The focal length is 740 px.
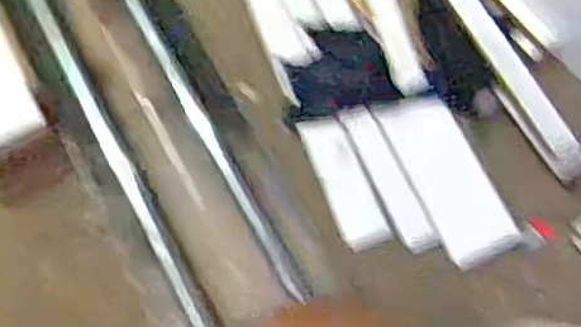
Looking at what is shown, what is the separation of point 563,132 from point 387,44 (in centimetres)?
24.8

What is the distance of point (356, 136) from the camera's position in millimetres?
937

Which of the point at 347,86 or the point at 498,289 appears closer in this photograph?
the point at 498,289

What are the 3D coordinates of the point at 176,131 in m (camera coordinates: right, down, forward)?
(-0.139, -0.042, 0.964)

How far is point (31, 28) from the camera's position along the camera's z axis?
96.0 centimetres

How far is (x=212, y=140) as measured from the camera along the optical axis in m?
0.85

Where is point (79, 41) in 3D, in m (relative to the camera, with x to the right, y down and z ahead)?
(-0.266, -0.159, 0.999)

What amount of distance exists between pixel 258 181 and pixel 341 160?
105 millimetres

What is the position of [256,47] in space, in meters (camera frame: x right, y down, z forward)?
(-0.043, -0.156, 1.002)

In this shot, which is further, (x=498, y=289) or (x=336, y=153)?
(x=336, y=153)

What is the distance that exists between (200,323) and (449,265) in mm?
286

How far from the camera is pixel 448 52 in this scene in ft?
3.01

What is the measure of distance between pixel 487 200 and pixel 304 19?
34.6cm

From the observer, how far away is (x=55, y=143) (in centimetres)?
94.8

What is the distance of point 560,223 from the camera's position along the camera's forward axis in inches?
33.42

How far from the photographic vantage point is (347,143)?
93.6cm

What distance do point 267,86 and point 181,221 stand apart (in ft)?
0.66

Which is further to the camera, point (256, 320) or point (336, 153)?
point (336, 153)

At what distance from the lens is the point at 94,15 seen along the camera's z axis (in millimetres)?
1014

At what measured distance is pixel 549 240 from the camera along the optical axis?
84.9cm

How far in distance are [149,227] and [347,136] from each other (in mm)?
267
